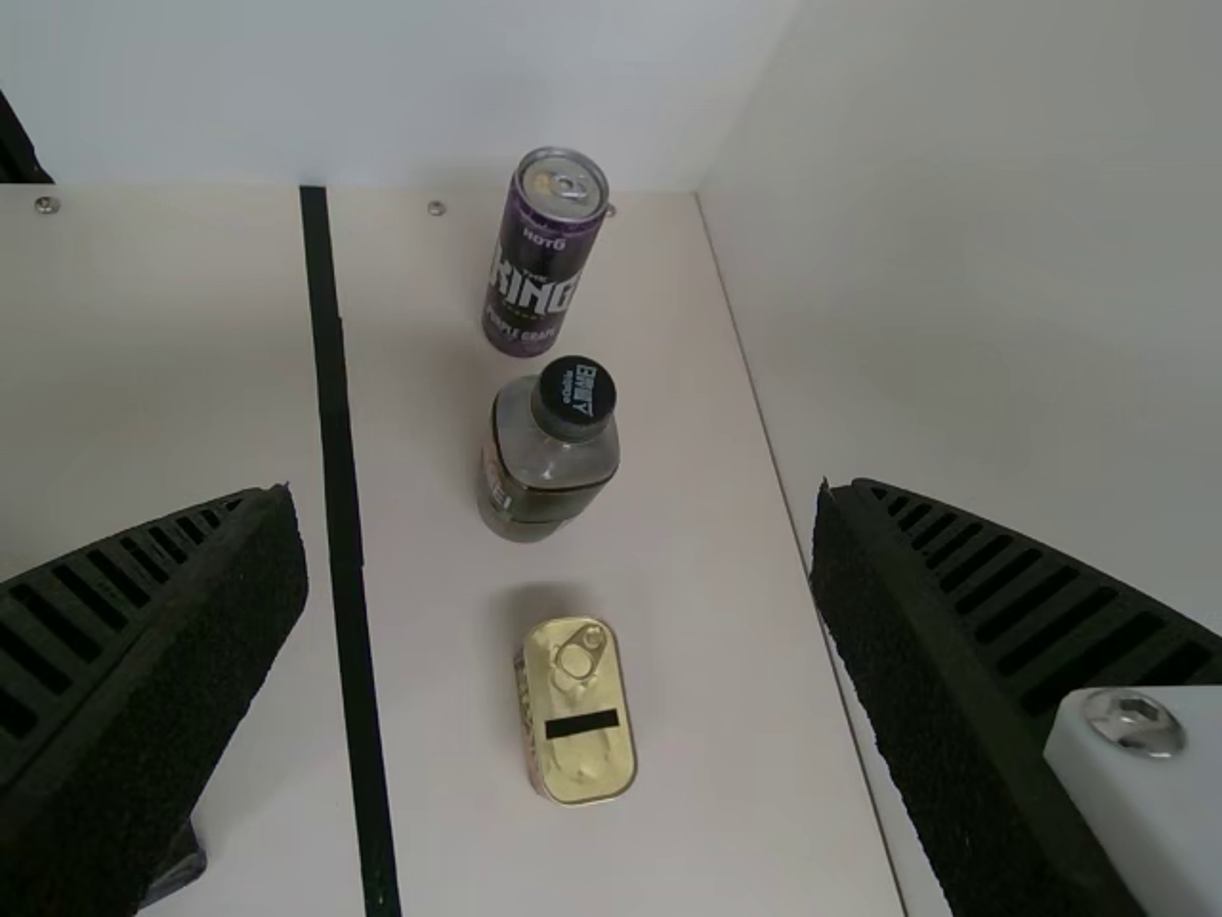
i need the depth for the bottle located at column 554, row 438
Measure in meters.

Depth: 0.37 m.

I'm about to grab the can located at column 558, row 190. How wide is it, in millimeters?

Looks like 54 mm.

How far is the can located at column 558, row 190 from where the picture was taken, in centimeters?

Roughly 42 cm.

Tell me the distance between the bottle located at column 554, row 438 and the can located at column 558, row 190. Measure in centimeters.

That's roughly 15 cm.

